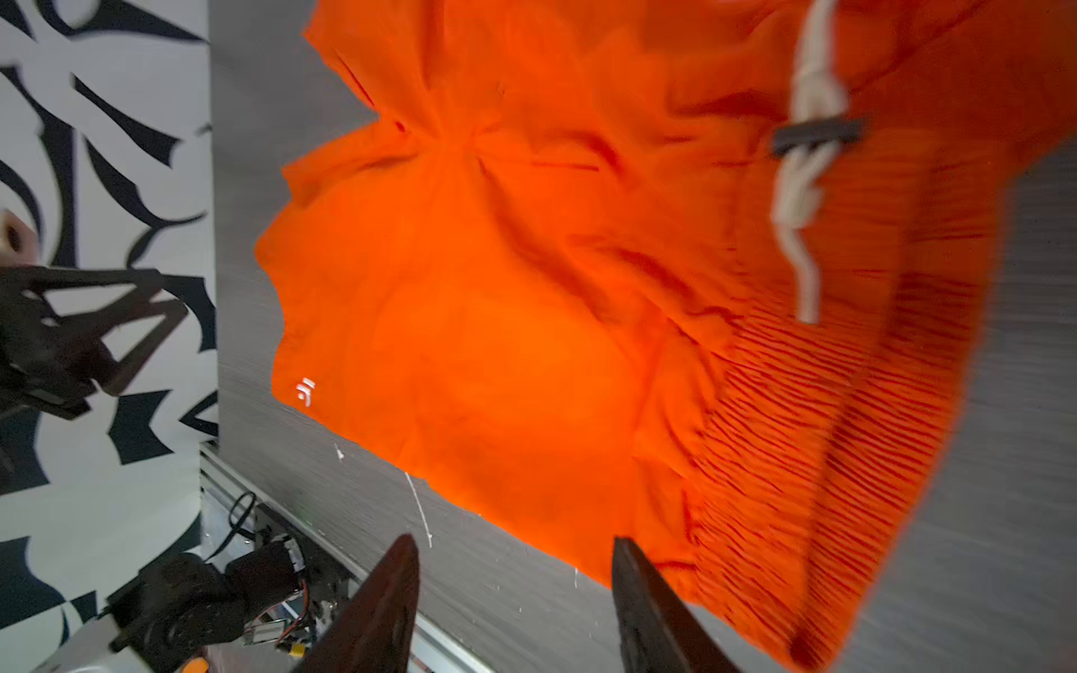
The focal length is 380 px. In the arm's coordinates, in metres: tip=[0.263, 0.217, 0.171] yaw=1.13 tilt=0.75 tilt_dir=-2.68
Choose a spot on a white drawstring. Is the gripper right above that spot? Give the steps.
White drawstring: at (817, 101)
Spot straight below the gripper: (655, 435)
Offset right in the picture ≈ 0.064 m
Offset up in the picture ≈ 0.138 m
Picture right, in the arm's axes = (cos(yaw), sin(yaw)) = (cos(1.13), sin(1.13)) = (0.427, 0.904)
Picture up, in the arm's axes = (-sin(yaw), cos(yaw)) = (-0.904, 0.427)
Move = offset right × picture right + offset up × picture up = 0.064 × (0.427, 0.904) + 0.138 × (-0.904, 0.427) = (-0.097, 0.117) m
New position = tip + move = (0.263, 0.217) + (-0.097, 0.117) = (0.166, 0.334) m
Distance to move = √((-0.097)² + 0.117²) = 0.152 m
Lined up (within 0.02 m)? 0.152 ≥ 0.02, so no
